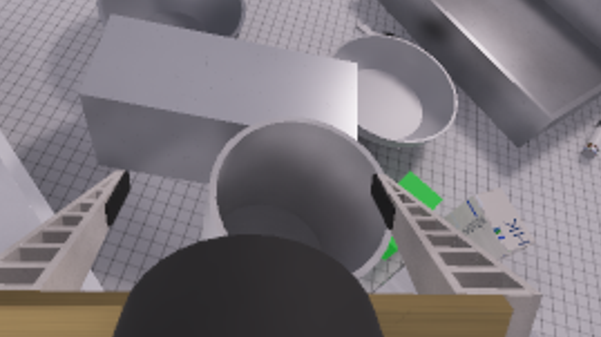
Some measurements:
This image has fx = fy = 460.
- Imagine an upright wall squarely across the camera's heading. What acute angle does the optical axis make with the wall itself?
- 32°
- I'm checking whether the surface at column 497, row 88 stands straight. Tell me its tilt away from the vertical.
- 1°
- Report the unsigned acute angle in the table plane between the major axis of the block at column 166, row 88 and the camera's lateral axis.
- 4°
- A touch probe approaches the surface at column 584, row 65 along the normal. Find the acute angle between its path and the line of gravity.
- 0°
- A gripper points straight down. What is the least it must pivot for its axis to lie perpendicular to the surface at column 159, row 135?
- 90°
